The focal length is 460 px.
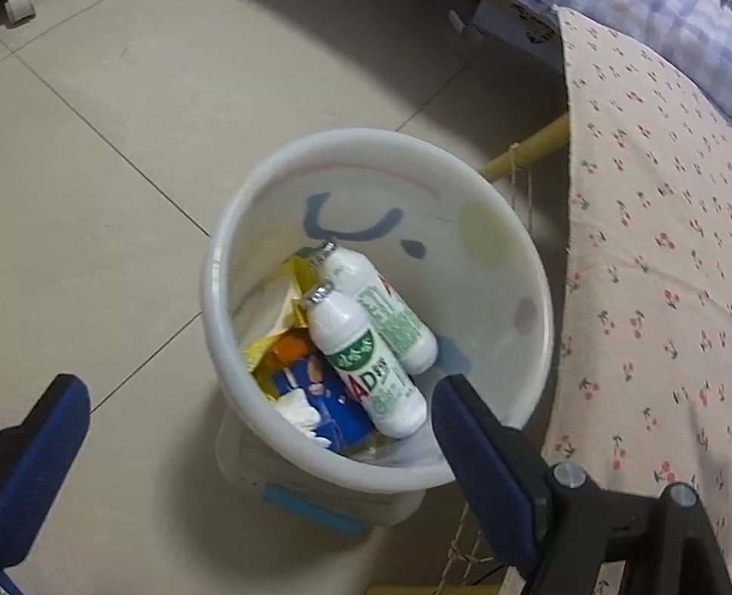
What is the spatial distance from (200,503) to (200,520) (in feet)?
0.063

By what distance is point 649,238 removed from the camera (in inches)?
10.99

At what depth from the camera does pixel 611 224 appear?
10.84 inches

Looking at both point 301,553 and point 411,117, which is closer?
point 301,553

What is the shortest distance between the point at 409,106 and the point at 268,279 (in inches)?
19.29

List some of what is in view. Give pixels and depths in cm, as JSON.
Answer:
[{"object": "bin", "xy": [533, 325], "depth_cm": 24.7}]

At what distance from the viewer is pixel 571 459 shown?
21.7cm

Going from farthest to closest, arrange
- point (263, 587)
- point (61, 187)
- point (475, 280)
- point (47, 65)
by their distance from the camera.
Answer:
point (47, 65)
point (61, 187)
point (263, 587)
point (475, 280)

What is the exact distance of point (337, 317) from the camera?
0.282 metres

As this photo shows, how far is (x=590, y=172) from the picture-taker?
292 mm

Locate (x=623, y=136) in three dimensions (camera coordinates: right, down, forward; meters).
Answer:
(0.215, -0.119, 0.317)

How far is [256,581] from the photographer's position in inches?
16.23

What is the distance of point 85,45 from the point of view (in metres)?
0.573

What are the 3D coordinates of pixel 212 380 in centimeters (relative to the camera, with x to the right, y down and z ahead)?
(-16.0, 9.1, 47.1)

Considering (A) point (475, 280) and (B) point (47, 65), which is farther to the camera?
(B) point (47, 65)

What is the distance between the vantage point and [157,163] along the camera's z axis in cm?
53.7

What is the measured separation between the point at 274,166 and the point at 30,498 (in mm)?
184

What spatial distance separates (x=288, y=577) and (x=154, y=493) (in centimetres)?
16.7
